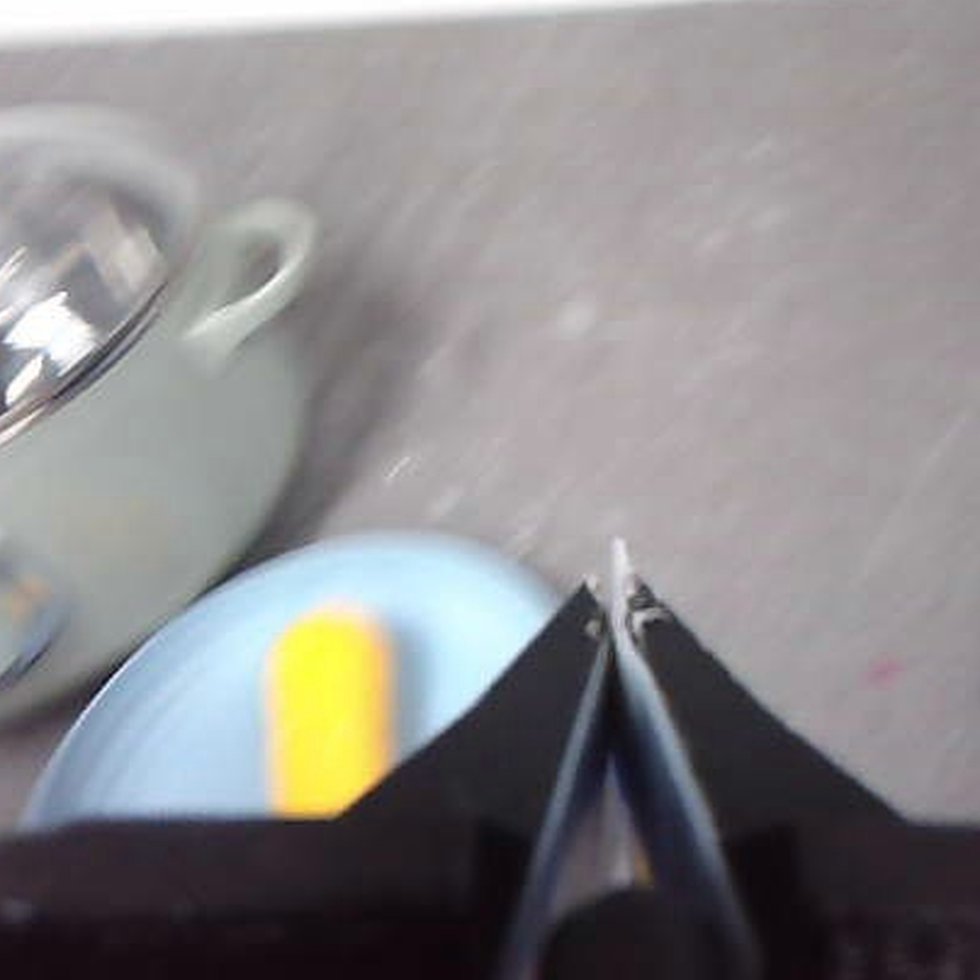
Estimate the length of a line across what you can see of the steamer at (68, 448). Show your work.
Actual size ≈ 25.3 cm
Edges: (68, 105), (68, 691)
Size in the image = 691 − 105 = 586 px
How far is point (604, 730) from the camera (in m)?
0.116
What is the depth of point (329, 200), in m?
0.662
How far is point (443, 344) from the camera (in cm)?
55.7
